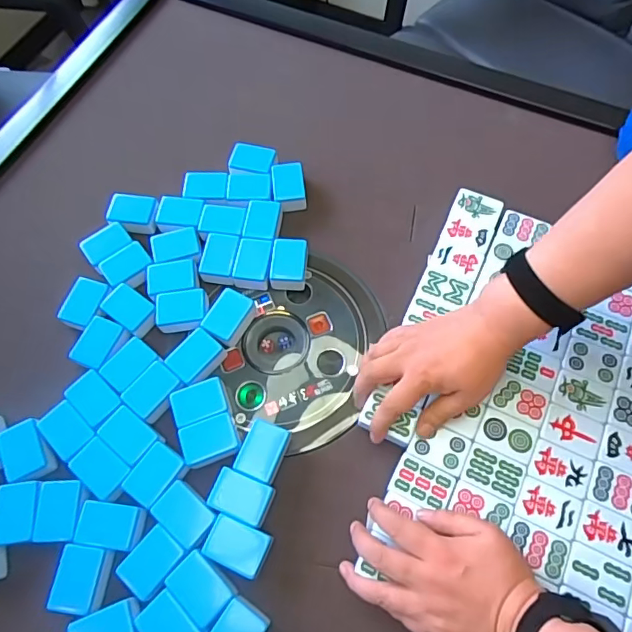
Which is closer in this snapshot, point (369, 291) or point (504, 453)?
point (504, 453)

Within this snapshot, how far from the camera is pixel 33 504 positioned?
45.7 cm

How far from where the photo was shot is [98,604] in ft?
1.39

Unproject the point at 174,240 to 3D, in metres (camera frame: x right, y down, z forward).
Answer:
(-0.160, -0.086, 0.565)

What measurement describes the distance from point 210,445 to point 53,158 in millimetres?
570

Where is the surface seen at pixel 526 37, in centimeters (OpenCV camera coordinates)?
(45.6, -60.4, 108.5)

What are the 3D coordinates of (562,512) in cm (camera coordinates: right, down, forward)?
(21.5, 17.2, 43.8)

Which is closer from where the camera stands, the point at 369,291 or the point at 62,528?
the point at 62,528

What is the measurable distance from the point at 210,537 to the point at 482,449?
10.17 inches

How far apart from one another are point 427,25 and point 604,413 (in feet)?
3.13

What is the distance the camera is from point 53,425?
0.48m

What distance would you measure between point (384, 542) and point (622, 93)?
1021 mm

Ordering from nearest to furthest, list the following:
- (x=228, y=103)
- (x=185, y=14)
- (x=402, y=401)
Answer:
(x=402, y=401) < (x=185, y=14) < (x=228, y=103)

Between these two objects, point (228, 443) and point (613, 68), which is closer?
point (228, 443)

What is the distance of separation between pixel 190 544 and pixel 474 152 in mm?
546

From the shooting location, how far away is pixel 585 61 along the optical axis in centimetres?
104.9

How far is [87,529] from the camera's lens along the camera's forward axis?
448mm

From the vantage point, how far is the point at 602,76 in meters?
1.03

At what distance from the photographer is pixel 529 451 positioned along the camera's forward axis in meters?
0.46

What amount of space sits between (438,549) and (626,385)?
0.25 m

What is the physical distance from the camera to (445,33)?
1.08 meters

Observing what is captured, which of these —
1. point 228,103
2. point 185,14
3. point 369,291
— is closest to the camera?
point 369,291

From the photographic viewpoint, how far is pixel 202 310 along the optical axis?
1.743 feet
